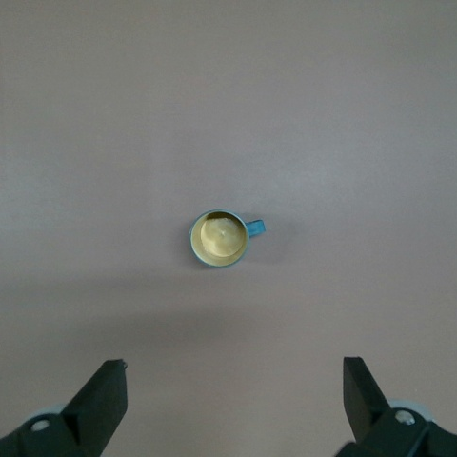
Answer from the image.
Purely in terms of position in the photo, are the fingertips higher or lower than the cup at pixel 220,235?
Lower

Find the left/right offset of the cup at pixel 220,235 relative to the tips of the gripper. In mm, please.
left: 48

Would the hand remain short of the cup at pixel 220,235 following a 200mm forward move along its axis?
Yes

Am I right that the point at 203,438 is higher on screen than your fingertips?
No

